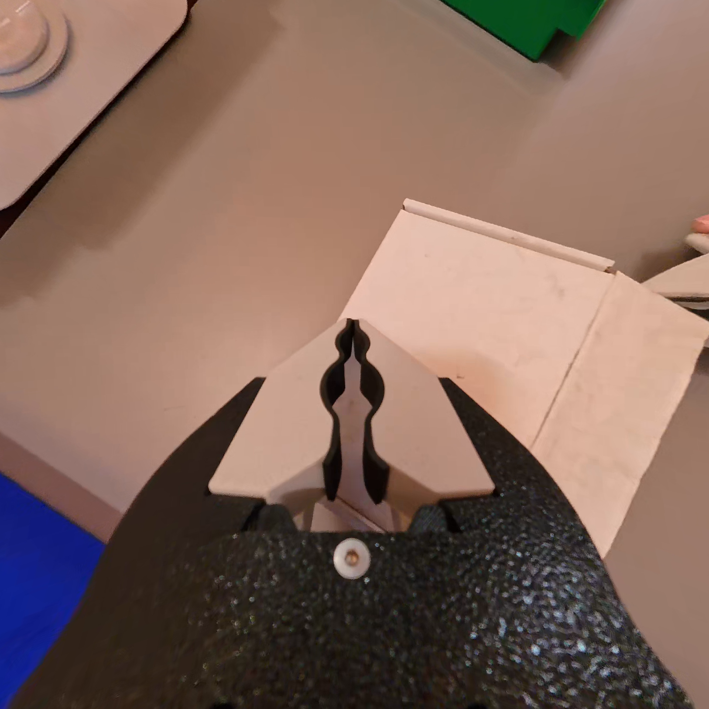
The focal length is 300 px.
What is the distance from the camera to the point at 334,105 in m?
0.22

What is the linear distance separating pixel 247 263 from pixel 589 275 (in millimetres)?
201

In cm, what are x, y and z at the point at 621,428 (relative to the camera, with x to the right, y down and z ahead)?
(11.6, 3.2, 13.0)

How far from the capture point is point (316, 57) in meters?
0.23

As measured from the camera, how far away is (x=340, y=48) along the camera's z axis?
0.744ft

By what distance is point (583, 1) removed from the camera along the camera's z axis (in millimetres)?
185

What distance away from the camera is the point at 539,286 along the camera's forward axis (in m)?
0.14

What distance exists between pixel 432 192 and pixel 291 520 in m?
0.23

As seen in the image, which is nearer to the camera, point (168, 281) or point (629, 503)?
point (629, 503)

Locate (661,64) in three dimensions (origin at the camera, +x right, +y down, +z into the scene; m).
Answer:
(0.239, -0.226, 0.232)

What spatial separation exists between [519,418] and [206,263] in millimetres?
214

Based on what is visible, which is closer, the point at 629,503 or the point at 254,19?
the point at 629,503

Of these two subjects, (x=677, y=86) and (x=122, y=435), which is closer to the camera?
(x=122, y=435)

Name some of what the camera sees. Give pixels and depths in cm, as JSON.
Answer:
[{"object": "plain tan tabletop", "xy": [268, 192], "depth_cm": 21.5}, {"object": "white cardboard mailer box", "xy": [479, 307], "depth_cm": 14.6}, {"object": "green bin", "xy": [537, 23], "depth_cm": 20.8}]

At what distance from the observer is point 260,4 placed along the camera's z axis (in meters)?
0.23

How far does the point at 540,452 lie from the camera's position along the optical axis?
0.439ft

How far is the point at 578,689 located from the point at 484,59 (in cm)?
33.8

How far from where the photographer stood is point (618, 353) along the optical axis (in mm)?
135
